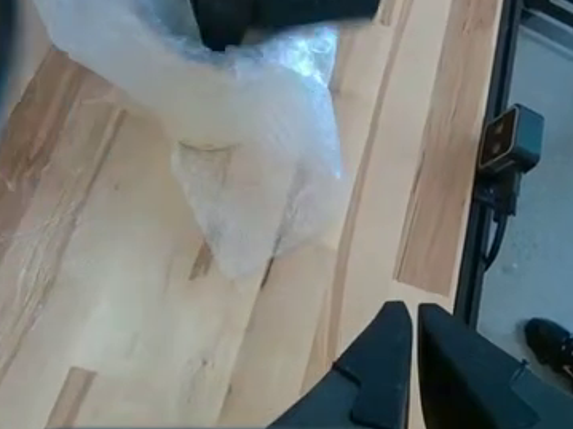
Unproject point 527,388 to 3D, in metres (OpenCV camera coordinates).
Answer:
(0.032, 0.023, 0.063)

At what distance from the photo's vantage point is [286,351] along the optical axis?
1.102ft

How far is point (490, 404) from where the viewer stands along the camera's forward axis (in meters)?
0.060

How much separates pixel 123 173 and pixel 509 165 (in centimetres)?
27.1

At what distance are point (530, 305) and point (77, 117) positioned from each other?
1.233 meters

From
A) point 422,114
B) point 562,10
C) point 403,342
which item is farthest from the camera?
point 562,10

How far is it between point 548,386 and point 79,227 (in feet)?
1.049

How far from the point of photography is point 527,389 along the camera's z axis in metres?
0.062

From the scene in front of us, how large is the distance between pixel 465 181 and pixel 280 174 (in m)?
0.151

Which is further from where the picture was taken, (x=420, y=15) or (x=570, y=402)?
(x=420, y=15)

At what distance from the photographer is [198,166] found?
0.367 meters

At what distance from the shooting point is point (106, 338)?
0.320 meters

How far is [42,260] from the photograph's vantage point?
329 mm

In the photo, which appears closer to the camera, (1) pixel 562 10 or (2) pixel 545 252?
(1) pixel 562 10

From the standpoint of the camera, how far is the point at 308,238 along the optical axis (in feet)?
1.195

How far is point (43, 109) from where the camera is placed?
14.18 inches

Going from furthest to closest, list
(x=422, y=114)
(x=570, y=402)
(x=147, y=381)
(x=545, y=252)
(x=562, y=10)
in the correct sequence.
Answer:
(x=545, y=252) → (x=562, y=10) → (x=422, y=114) → (x=147, y=381) → (x=570, y=402)

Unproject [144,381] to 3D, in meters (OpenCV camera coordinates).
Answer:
(-0.082, 0.099, 0.316)

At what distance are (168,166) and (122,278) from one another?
0.080m

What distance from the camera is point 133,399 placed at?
31.1 centimetres

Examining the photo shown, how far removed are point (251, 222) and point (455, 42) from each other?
0.253 metres

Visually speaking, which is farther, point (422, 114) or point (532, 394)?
point (422, 114)

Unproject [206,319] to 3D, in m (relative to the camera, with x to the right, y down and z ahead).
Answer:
(-0.049, 0.067, 0.334)
